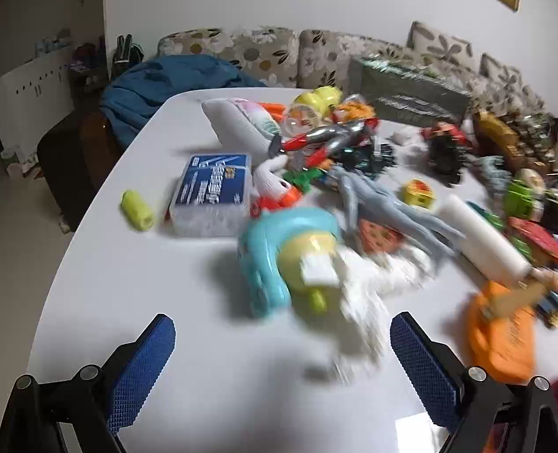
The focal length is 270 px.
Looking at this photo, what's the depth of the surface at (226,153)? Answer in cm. roughly 26.8 cm
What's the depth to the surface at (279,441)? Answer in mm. roughly 114 mm
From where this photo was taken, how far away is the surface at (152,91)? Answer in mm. roughly 908 mm
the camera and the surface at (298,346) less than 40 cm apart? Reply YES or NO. YES
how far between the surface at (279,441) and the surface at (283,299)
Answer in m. roughly 0.083 m
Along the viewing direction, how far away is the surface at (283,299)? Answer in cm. roughly 13.8 cm
